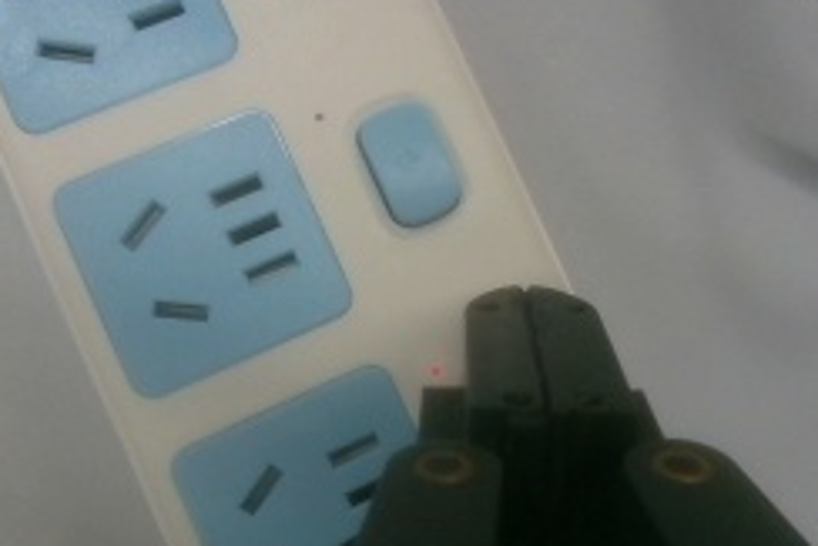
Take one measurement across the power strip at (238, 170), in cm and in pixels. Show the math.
Physical size ≈ 6.9 cm
Opposite edges: (40, 260), (465, 69)
Size in the image = sqrt((465 - 40)^2 + (260 - 69)^2) = 466 px
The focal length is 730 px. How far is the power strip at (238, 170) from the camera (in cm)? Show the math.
Depth = focal length * physical size / size in the image = 730 * 6.9 / 466 = 10.8 cm
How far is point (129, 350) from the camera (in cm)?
10.4
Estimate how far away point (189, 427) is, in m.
0.104
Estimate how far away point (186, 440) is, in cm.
10.4
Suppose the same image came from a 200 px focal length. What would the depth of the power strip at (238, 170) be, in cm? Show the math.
Depth = focal length * physical size / size in the image = 200 * 6.9 / 466 = 3.0 cm
